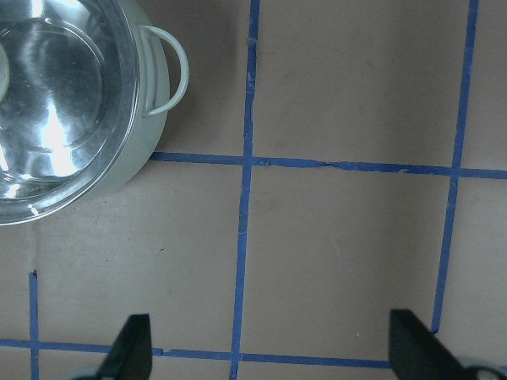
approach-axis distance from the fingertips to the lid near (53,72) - 25.4 cm.
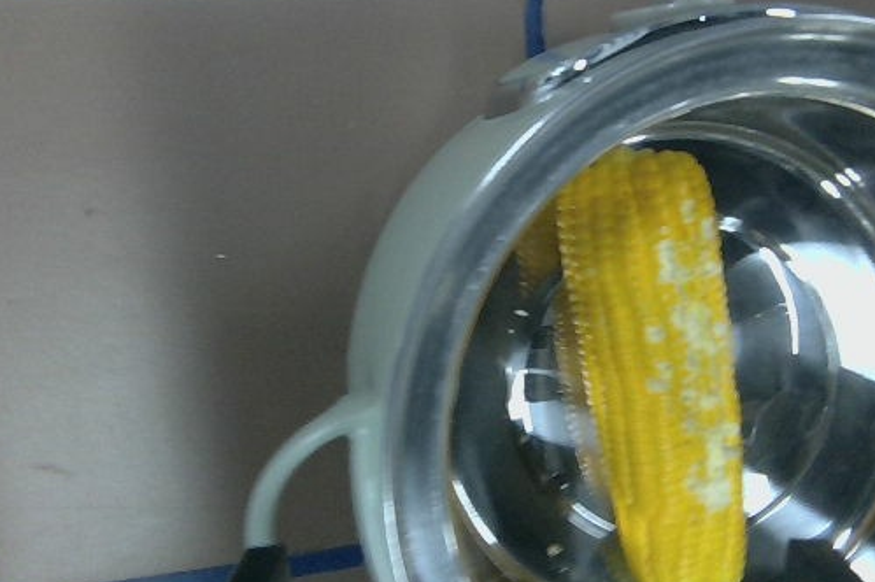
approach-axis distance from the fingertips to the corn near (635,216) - 10.2 cm.
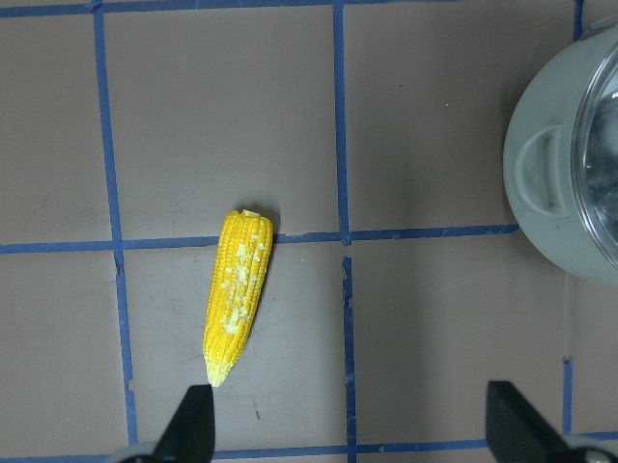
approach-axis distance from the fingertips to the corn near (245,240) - 26.7 cm.
